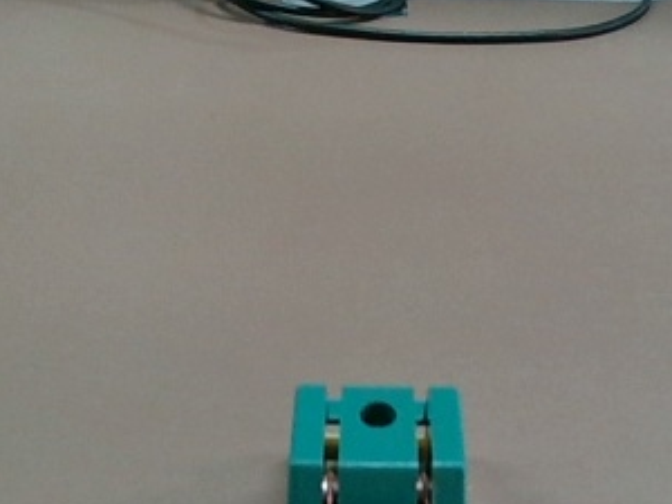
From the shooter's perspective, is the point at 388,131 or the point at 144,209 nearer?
the point at 144,209

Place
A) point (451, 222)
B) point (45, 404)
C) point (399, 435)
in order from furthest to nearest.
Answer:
point (451, 222) > point (45, 404) > point (399, 435)

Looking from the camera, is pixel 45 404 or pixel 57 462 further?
pixel 45 404

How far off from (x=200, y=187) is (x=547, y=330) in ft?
0.541

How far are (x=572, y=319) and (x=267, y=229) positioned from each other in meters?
0.127

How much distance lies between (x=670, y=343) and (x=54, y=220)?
0.246 meters

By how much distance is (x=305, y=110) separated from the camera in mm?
447

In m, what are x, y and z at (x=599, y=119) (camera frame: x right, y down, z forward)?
(0.134, -0.067, 0.442)

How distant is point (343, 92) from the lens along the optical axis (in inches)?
18.29

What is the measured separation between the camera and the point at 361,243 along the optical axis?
0.351m

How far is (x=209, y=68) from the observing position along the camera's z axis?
19.14 inches

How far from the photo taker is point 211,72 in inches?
18.93

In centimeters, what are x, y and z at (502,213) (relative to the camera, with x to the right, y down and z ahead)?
(7.1, -1.6, 36.9)

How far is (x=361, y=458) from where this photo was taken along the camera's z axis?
0.640ft

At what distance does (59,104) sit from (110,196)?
9.6cm

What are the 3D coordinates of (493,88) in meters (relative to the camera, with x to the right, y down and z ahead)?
(0.085, -0.086, 0.470)

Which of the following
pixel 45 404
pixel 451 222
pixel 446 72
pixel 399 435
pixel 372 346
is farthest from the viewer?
pixel 446 72

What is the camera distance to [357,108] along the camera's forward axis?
1.470ft

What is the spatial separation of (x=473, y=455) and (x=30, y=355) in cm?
15.2

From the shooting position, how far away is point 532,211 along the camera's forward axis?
37.1 cm

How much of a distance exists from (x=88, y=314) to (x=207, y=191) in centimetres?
9.1

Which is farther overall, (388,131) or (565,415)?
(388,131)

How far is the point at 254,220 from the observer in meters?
0.364
